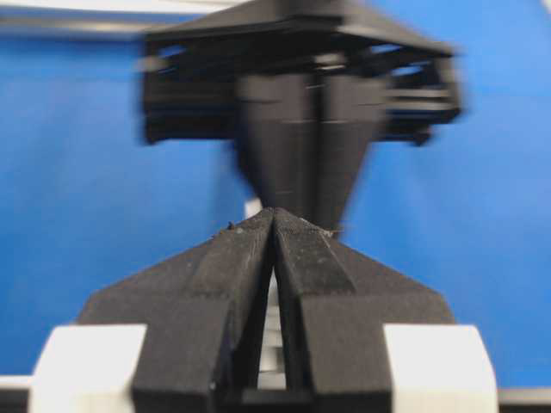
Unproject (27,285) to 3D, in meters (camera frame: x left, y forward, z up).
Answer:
(0.123, 0.281, -0.042)

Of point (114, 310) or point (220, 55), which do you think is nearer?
point (114, 310)

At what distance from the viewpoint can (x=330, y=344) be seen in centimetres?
6.7

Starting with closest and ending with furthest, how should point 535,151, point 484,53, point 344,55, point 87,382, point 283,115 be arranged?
point 87,382 → point 283,115 → point 344,55 → point 535,151 → point 484,53

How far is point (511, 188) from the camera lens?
358mm

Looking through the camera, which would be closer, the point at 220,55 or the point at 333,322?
the point at 333,322

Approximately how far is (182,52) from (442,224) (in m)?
0.193

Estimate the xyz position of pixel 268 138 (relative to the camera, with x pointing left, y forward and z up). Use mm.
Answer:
(-1, 210, 25)

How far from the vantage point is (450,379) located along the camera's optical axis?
0.202 feet

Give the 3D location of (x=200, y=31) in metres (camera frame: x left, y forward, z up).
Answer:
(0.025, 0.212, 0.066)

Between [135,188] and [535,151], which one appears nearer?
[135,188]

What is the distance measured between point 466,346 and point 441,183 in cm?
30.5

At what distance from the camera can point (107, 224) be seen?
1.026 feet

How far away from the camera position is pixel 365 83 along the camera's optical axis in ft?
0.748

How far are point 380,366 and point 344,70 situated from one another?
0.626 feet

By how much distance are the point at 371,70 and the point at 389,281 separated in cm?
18.0

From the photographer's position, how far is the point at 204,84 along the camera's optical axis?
227mm

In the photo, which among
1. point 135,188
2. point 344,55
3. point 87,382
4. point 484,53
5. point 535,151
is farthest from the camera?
point 484,53

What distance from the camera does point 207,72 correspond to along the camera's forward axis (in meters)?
0.229

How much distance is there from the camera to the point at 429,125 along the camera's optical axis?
0.268 metres

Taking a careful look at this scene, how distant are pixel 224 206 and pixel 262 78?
126 millimetres

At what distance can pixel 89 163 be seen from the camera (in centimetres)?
34.5

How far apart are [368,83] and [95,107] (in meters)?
0.223
